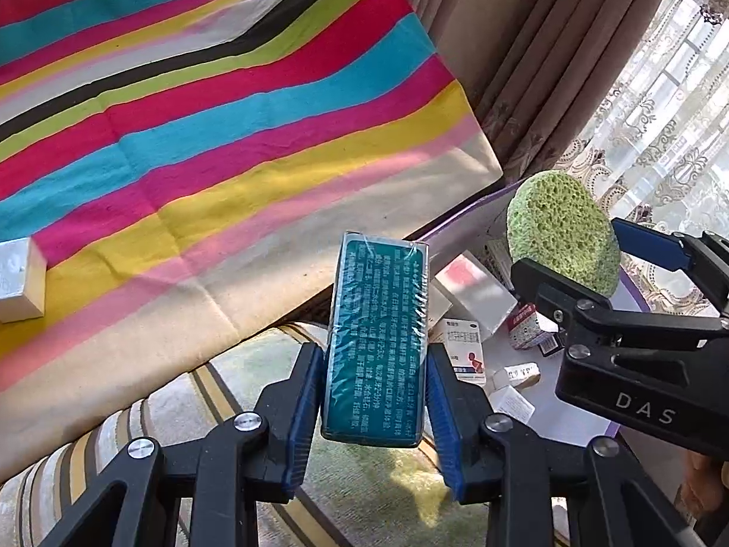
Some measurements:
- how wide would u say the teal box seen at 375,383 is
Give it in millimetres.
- 30mm
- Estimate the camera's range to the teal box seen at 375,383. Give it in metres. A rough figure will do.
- 0.10m
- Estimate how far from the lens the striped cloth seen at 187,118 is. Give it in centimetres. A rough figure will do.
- 31cm
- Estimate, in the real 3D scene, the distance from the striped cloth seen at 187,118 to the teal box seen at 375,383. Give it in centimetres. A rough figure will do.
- 33cm
